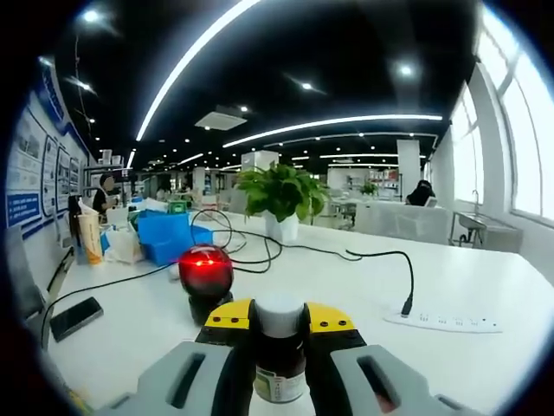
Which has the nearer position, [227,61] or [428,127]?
[227,61]

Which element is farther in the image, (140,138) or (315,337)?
(140,138)

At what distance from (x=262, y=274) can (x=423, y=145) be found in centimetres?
589.6

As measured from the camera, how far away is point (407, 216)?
2.566 ft

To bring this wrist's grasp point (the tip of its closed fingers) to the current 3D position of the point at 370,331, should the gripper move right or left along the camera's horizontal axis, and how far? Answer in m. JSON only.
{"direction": "right", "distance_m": 0.129}

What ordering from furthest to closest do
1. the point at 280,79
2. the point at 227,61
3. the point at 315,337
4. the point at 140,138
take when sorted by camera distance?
the point at 140,138 > the point at 280,79 > the point at 227,61 > the point at 315,337

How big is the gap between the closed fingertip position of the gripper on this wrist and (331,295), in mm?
272

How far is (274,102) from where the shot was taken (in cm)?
322.9

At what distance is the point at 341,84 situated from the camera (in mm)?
2432

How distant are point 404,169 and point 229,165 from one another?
4964 mm

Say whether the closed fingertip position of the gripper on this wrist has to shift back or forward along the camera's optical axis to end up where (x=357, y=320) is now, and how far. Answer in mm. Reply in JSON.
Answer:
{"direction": "forward", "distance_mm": 138}

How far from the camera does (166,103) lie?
273.0 cm

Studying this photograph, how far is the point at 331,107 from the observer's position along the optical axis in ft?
10.614

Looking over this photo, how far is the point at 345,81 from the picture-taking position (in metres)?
2.339

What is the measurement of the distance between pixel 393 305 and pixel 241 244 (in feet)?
1.851

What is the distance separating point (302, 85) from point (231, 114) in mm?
1687

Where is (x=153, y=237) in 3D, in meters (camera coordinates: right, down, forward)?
(-0.368, 0.068, 0.413)

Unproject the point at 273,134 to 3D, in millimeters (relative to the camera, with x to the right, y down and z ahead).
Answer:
(-324, -2152, 4708)

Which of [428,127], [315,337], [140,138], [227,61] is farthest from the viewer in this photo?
[140,138]

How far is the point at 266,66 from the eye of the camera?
2099mm

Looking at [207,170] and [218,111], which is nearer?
[218,111]

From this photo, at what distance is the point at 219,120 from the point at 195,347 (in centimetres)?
444.5

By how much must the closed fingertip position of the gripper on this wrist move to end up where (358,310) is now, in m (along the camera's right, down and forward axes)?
(0.130, 0.132, 0.165)

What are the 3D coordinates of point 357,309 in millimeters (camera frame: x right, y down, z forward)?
(139, 186, 296)

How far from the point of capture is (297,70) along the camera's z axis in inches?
86.62

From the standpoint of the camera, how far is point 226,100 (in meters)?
3.038

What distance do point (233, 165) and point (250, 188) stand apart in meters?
4.687
